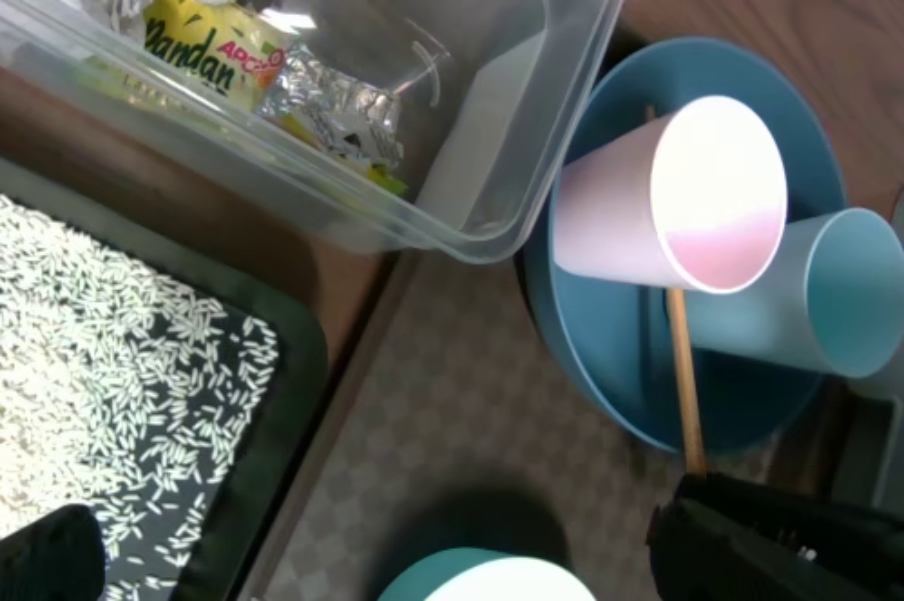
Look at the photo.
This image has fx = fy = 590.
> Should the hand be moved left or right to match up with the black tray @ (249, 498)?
Left
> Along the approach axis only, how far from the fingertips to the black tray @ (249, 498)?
12.0 centimetres
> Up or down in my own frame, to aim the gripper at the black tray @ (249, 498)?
Down
